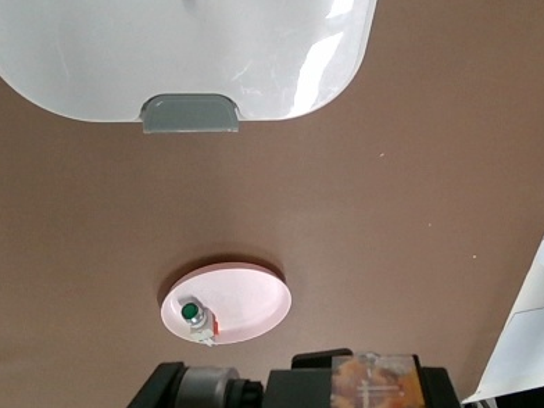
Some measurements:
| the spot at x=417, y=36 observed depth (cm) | 53 |
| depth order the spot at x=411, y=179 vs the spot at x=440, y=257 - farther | spot at x=440, y=257 |
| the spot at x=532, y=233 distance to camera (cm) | 79 |
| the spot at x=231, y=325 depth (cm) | 82 |
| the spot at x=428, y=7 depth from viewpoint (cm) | 51 |
